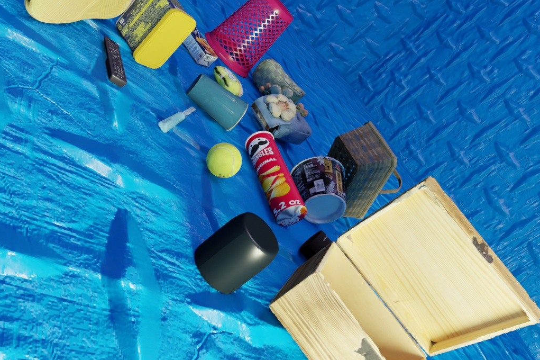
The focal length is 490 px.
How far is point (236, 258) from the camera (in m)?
0.67
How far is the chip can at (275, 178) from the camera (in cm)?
104.7
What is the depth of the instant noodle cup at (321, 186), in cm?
114.1
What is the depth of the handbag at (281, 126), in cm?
133.4
